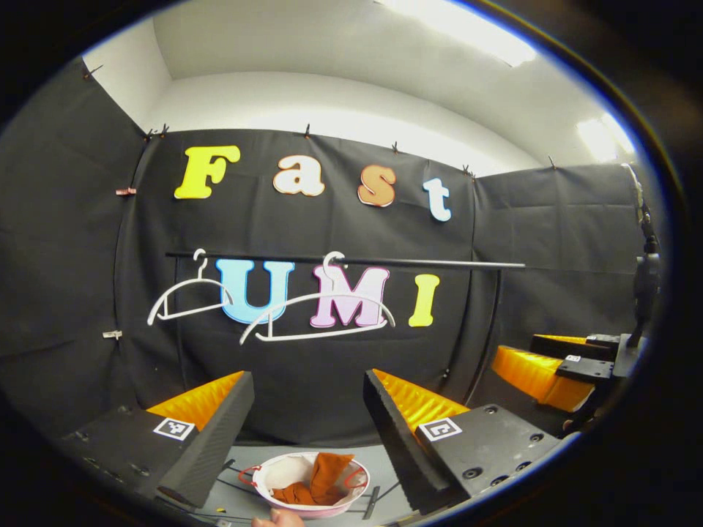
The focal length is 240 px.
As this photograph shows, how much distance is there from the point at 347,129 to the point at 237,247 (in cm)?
100.8

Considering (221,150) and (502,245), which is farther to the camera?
(502,245)

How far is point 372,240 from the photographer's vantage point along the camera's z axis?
1.06m

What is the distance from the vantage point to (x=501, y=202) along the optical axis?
1115 mm

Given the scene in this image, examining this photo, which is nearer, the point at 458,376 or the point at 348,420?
the point at 348,420

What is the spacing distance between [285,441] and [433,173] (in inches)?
72.39

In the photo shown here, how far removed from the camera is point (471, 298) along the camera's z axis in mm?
1233

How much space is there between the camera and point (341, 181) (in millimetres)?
1027

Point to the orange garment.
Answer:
[317, 480]

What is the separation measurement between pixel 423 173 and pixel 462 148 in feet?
3.13

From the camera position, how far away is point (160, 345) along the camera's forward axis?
0.71 meters

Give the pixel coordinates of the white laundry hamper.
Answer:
[269,476]

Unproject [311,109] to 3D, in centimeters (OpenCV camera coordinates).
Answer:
(-22.1, -126.2, 132.6)

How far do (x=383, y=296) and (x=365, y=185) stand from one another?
0.59m

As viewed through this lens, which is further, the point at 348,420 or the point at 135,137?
the point at 348,420

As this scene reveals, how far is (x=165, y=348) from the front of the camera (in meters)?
0.72

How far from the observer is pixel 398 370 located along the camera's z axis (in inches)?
42.42

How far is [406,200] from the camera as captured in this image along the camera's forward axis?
112.4cm

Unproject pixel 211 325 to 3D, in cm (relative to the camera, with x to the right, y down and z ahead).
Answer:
(-55.2, 28.9, 79.1)
